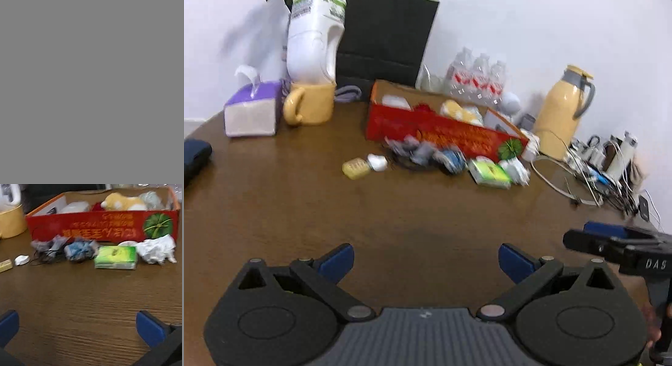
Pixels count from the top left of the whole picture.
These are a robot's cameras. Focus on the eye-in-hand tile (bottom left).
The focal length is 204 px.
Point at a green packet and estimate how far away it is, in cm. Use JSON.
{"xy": [116, 257], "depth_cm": 32.0}
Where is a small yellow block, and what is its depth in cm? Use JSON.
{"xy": [3, 265], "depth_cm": 38.6}
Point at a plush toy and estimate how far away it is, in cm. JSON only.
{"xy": [123, 201], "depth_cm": 45.7}
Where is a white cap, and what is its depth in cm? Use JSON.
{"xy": [22, 260], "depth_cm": 39.4}
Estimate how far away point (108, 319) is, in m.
0.24
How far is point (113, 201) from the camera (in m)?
0.46
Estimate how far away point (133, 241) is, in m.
0.39
